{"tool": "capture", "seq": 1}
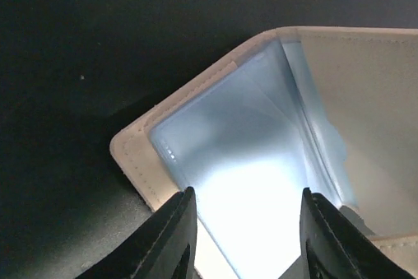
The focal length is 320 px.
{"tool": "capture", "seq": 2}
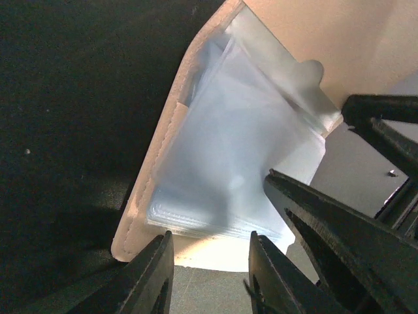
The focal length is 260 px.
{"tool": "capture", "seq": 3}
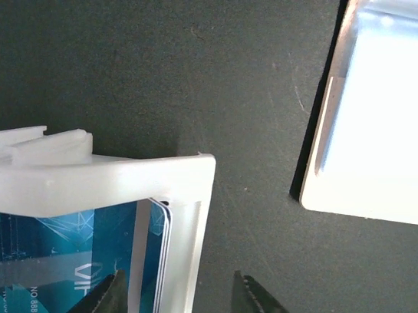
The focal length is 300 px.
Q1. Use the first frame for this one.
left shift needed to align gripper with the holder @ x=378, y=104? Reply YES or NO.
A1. NO

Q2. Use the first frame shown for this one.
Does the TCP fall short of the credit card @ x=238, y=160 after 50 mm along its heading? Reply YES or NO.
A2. NO

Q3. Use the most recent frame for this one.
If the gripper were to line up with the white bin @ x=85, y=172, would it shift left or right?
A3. left

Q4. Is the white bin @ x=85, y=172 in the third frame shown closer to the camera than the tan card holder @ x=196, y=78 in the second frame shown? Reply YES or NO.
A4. YES

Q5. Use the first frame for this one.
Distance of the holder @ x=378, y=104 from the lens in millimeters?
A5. 96 mm

